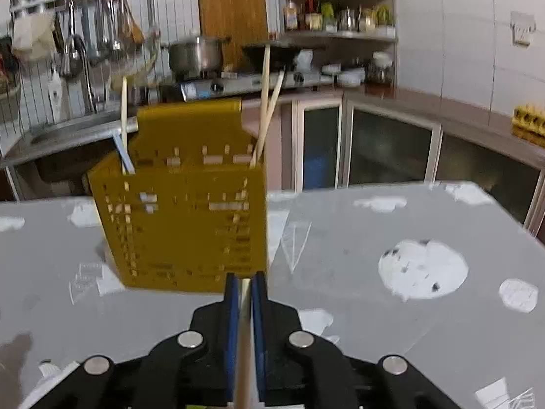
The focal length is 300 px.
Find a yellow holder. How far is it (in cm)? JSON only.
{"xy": [186, 221], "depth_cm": 25.0}
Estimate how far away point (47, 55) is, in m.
1.10
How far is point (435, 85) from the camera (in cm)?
143.4
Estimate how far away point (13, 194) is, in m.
1.31
